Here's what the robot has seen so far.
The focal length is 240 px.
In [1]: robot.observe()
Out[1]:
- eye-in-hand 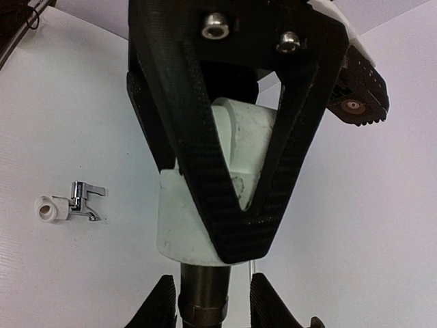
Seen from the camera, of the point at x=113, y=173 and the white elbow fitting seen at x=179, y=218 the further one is the point at x=113, y=173.
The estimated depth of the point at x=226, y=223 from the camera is 6.0 centimetres.
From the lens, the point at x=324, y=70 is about 6.0 centimetres away.
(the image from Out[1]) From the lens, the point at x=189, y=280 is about 7.5 centimetres away.
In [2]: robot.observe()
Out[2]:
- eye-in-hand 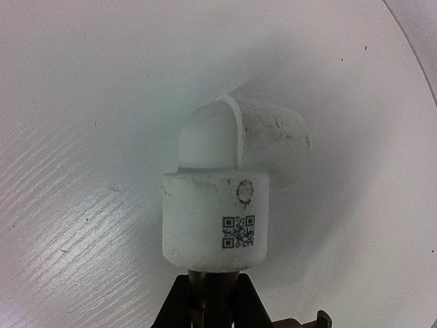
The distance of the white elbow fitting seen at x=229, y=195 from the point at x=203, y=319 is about 4.7 centimetres.
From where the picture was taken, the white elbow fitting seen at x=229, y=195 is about 7.1 centimetres away.
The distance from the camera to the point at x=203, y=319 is 7.3 centimetres.
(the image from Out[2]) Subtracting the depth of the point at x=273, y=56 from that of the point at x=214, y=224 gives -7.2 centimetres.
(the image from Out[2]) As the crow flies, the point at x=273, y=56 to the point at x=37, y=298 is 22.5 centimetres.
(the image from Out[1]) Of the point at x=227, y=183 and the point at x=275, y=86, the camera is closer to the point at x=227, y=183.
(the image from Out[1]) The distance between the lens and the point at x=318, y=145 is 61.2 centimetres.
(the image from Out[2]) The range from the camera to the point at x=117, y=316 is 11.8 centimetres.
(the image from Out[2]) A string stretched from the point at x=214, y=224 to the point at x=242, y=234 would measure 1.0 centimetres.
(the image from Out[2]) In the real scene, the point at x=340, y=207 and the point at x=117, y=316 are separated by 17.0 centimetres, point to point.
